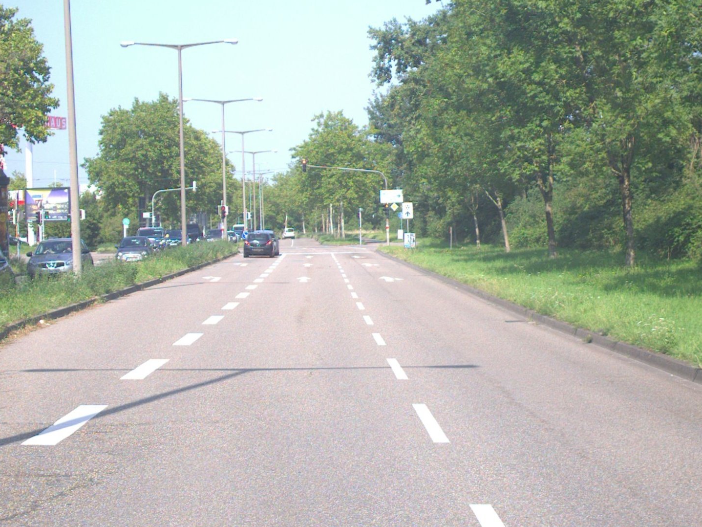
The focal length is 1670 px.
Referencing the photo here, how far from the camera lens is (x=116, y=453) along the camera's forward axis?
39.3ft

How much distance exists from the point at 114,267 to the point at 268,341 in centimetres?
1582

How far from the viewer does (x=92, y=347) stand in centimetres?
2360

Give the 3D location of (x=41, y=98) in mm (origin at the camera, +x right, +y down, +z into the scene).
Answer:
(-12781, -6771, 69290)

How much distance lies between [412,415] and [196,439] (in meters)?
2.48

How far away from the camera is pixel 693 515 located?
9.25 metres

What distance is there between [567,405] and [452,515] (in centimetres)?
648

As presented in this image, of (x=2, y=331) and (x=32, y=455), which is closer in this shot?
(x=32, y=455)

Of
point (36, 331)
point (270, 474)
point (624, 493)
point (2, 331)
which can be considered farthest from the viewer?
point (36, 331)

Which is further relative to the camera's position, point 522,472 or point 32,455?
point 32,455

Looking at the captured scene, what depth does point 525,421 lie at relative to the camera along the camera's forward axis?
14171 mm

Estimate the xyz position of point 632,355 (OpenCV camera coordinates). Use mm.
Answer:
(3706, 1205, 22028)

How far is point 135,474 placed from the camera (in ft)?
36.5

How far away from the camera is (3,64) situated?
57253 millimetres

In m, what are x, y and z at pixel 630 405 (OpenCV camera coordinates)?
(2.58, 1.30, 15.42)

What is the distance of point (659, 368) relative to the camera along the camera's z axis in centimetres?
2008

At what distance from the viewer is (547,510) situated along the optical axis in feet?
30.9

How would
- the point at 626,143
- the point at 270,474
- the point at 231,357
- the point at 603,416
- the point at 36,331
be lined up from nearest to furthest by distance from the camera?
1. the point at 270,474
2. the point at 603,416
3. the point at 231,357
4. the point at 36,331
5. the point at 626,143

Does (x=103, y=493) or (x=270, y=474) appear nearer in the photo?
(x=103, y=493)

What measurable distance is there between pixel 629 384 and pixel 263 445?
668 cm

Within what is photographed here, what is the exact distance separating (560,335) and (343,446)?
49.1 ft

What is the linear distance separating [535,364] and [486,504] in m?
11.2

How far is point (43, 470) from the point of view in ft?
36.6
